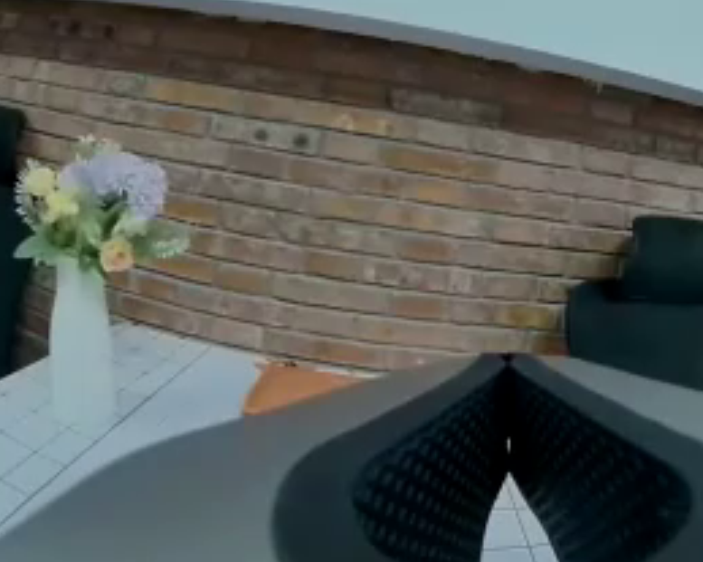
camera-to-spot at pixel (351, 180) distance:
817 millimeters
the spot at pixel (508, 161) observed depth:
759 millimeters
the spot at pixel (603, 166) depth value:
727 millimeters
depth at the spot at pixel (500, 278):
812 millimeters
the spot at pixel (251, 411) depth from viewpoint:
589 millimeters
